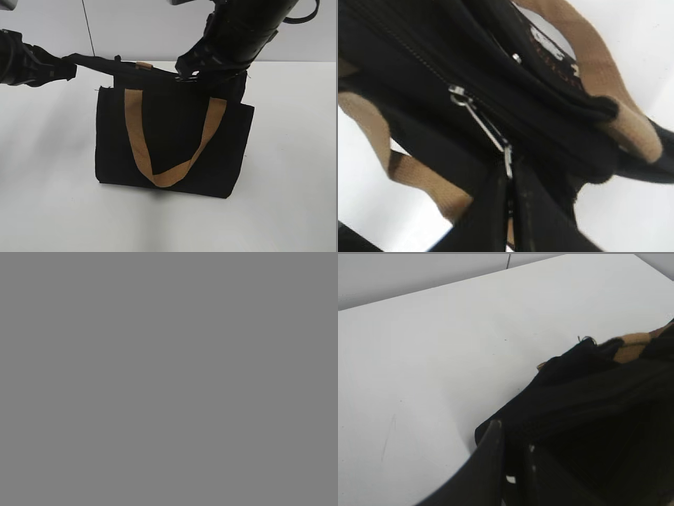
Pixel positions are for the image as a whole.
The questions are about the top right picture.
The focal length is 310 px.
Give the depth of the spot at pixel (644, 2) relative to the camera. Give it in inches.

roughly 11.7 inches

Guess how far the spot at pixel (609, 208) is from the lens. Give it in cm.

roughly 31.2 centimeters

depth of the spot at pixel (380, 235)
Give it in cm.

roughly 32.1 centimeters

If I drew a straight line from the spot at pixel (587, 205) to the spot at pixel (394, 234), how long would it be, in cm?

roughly 19.6 centimeters

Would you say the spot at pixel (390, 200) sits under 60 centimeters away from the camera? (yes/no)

yes

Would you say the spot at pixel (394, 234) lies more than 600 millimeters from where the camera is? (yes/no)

no

